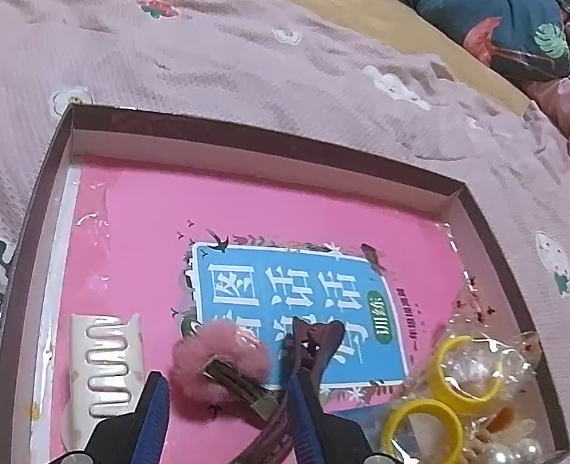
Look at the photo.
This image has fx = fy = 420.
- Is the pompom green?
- No, the pompom is pink.
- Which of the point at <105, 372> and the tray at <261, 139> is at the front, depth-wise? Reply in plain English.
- It looks like the point at <105, 372> is nearer.
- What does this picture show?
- A gripper reaches over a shallow box on a pink patterned cloth, holding a pink book or sheet with Chinese writing, hair clips, a fluffy pink pompom and clear plastic bags with yellow rings and other small items.
